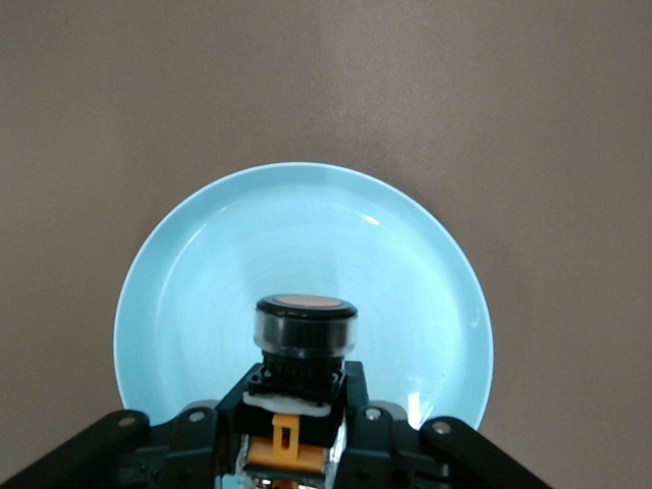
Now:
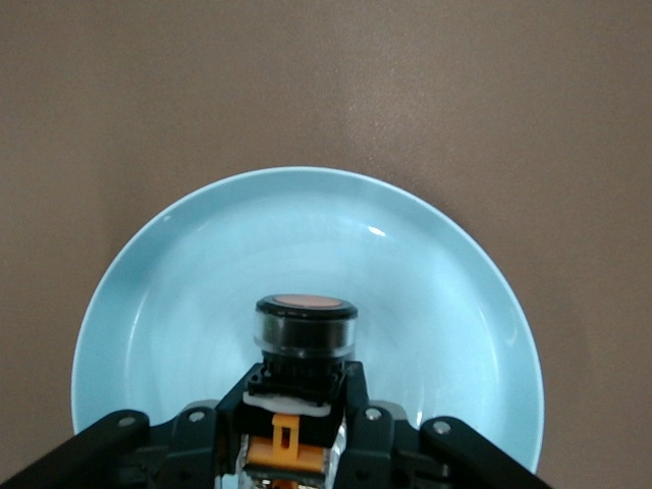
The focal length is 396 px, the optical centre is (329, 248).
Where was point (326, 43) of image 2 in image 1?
[320, 58]
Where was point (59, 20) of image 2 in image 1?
[96, 38]
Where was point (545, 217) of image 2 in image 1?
[501, 204]
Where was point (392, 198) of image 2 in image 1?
[374, 188]
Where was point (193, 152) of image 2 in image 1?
[209, 149]
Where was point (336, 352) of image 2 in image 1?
moved
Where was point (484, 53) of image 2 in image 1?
[451, 67]
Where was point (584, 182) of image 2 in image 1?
[532, 175]
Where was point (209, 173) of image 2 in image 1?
[223, 167]
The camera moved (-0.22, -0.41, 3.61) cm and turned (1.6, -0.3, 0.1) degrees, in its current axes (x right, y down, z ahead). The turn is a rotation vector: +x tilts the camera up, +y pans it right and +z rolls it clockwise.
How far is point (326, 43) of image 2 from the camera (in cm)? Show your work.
Same point in image 1: (320, 58)
Lens distortion: small
Without the rotation = (320, 58) rotated by (-1.6, 0.3, -0.1) degrees = (322, 71)
Parallax in y = 71 - 43 = 28 px
Pixels from centre = 71 - 248 = -177 px
Depth = (focal length · move down - pixels from centre · move ahead) / parallax = (396 · (-0.41) - (-177) · 3.61) / 28 = (-162.36 - (-638.97)) / 28 = 476.61 / 28 = 17.0 cm
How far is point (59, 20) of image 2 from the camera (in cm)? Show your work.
Same point in image 1: (96, 38)
Lens distortion: small
Without the rotation = (96, 38) rotated by (-1.6, 0.3, -0.1) degrees = (102, 53)
Parallax in x = 102 - 59 = 43 px
Pixels from centre = 102 - 329 = -227 px
Depth = (focal length · move right - pixels from centre · move ahead) / parallax = (396 · (-0.22) - (-227) · 3.61) / 43 = (-87.12 - (-819.47)) / 43 = 732.35 / 43 = 17.0 cm
